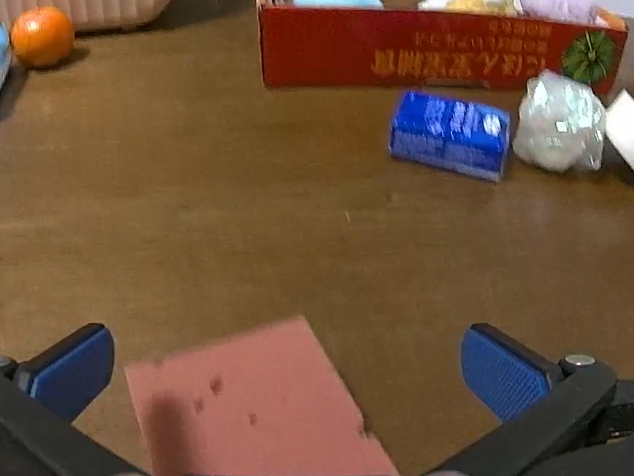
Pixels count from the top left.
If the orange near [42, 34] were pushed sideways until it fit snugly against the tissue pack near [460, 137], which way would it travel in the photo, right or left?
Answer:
Right.
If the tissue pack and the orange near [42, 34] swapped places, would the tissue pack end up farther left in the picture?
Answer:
Yes.
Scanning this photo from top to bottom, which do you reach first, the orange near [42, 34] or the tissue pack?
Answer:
The orange.
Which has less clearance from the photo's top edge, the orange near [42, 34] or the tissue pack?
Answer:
The orange.
